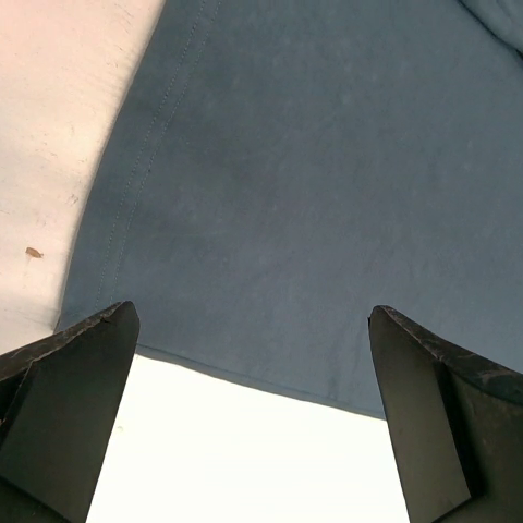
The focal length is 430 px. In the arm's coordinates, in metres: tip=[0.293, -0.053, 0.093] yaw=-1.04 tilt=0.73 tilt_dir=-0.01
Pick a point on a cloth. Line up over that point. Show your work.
Cloth: pixel (316, 162)
Where the gripper would land: (193, 261)
Offset right in the image ~ 0.068 m
Offset up in the image ~ 0.047 m
Image right, in the arm's axes = (cos(yaw), sin(yaw)) = (cos(-1.04), sin(-1.04)) = (0.506, -0.862)
Image up, in the arm's axes = (-sin(yaw), cos(yaw)) = (0.862, 0.506)
Move = offset right * image right + offset up * image up = 0.068 * (0.506, -0.862) + 0.047 * (0.862, 0.506) = (0.075, -0.035) m
Target = tip + move = (0.293, -0.053) + (0.075, -0.035) = (0.368, -0.088) m
Distance to move = sqrt(0.075**2 + (-0.035)**2) = 0.083 m
Lined up before moving (within 0.02 m)? 0.083 >= 0.02, so no
